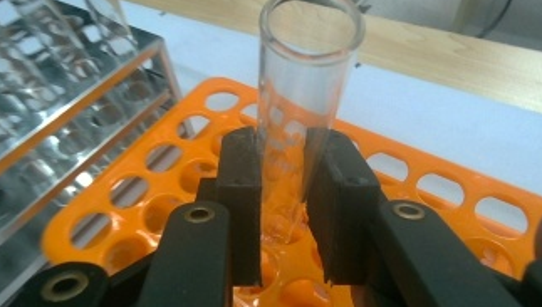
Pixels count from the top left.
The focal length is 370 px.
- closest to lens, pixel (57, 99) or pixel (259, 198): Pixel (259, 198)
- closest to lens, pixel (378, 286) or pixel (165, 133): Pixel (378, 286)
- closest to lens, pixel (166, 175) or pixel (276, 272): Pixel (276, 272)
